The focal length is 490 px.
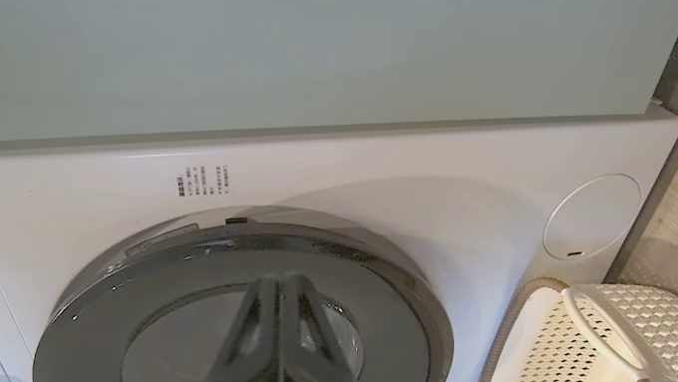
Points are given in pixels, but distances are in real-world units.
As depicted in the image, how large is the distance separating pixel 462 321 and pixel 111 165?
44.3 cm

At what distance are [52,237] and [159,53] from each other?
0.200m

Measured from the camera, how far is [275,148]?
1.393ft

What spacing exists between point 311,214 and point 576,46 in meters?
0.273

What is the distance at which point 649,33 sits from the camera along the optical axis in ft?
1.495

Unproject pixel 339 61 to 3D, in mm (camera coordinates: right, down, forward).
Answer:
(-1, -103, 401)

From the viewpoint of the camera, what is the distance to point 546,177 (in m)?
0.513

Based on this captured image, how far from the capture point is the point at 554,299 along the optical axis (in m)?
0.582

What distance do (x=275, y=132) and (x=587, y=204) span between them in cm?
34.7

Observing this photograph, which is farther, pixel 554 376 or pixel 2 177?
pixel 554 376

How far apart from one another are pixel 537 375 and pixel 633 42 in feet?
1.411

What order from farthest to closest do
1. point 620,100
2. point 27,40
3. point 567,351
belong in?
point 567,351
point 620,100
point 27,40

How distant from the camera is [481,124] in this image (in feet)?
1.544

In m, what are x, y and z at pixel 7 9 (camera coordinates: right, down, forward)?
(-0.230, -0.128, 0.321)

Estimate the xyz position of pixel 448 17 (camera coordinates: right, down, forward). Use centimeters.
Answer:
(8.5, -13.6, 40.5)

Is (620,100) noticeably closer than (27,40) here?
No

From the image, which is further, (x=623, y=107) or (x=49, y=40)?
(x=623, y=107)

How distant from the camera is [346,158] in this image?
1.466 ft

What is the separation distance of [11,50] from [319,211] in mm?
286

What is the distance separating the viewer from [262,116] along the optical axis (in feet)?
1.336

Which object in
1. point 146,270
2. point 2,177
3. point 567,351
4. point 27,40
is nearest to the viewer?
point 27,40

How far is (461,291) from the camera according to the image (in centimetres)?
57.8

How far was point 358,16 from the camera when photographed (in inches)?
15.23
